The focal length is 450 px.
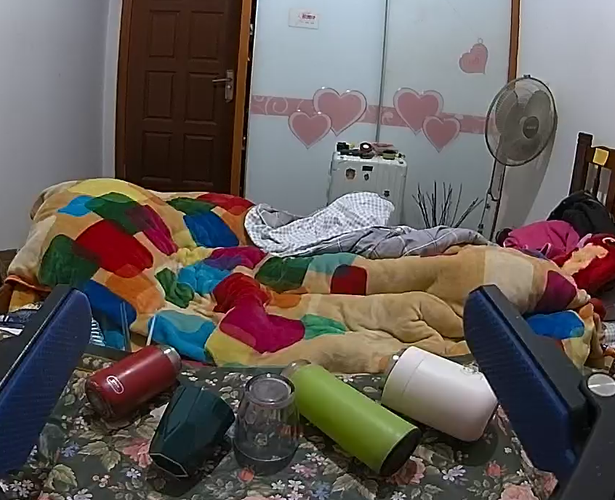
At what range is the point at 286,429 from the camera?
45.3cm

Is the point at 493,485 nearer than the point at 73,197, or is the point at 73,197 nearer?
the point at 493,485

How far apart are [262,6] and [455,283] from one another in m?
1.83

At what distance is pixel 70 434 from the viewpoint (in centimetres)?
43.9

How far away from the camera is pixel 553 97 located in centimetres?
187.4

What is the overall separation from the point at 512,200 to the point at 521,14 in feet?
3.50

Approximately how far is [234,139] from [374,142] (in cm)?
74.7

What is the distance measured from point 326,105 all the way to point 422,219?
838mm

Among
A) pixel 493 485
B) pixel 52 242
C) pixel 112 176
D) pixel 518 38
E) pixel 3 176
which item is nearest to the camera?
pixel 493 485

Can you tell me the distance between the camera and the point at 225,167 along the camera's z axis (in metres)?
2.94

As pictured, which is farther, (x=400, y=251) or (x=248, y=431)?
(x=400, y=251)

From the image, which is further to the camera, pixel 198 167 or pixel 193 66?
pixel 198 167

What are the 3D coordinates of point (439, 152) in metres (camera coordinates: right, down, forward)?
(0.736, -0.520, 2.361)

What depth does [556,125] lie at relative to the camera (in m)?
1.86

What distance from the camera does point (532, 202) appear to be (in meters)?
2.14

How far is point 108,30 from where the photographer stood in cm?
253.2

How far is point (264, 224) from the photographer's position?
128.0 centimetres

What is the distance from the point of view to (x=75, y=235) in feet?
2.96

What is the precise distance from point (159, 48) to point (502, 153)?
222.1 centimetres

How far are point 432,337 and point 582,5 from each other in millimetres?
1704

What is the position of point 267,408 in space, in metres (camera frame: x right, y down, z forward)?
(-0.038, 0.164, 0.436)

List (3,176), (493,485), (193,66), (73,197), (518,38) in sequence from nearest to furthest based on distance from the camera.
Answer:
(493,485) < (73,197) < (3,176) < (518,38) < (193,66)

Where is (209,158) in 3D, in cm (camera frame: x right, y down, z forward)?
(-65.8, -61.1, 291.3)
